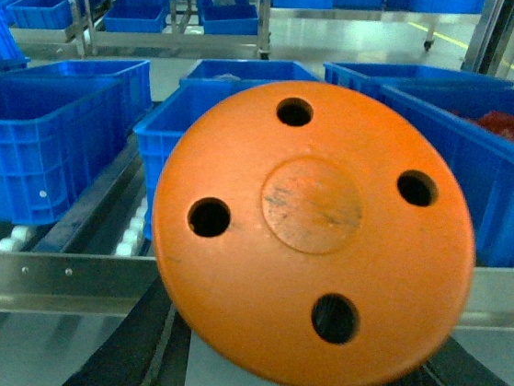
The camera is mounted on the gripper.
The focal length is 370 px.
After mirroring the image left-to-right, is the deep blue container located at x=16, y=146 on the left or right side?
right

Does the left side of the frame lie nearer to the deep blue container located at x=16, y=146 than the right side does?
yes

